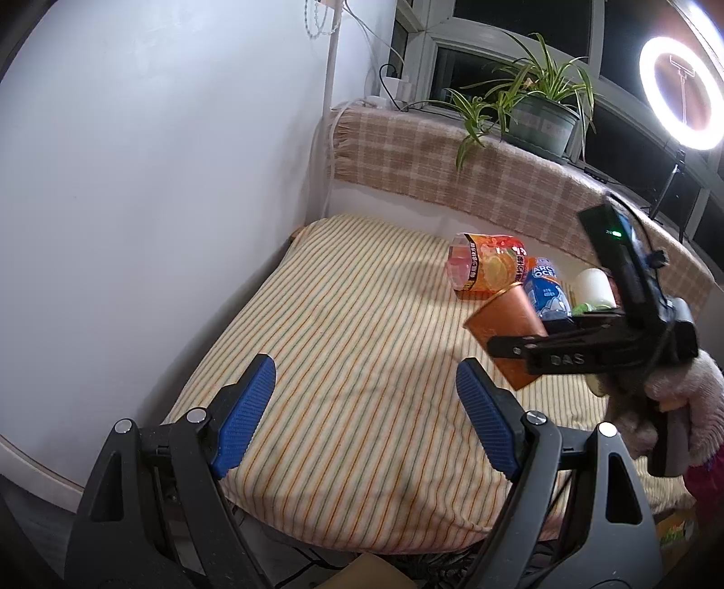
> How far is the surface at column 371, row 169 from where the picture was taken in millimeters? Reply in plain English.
I'd estimate 446 mm.
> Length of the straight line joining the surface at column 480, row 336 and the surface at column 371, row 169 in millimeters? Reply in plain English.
Just about 336 mm.
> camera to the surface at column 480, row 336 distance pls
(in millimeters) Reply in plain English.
Maybe 234 mm.
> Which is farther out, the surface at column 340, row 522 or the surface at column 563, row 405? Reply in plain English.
The surface at column 563, row 405 is the more distant one.
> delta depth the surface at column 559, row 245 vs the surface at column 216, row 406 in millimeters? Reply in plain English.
319 mm farther.
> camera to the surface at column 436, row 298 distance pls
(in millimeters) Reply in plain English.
Roughly 351 mm from the viewpoint.
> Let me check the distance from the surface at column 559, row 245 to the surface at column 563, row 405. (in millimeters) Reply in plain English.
Roughly 284 mm in a straight line.
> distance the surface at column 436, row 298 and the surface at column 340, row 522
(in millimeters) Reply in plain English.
That's roughly 279 mm.
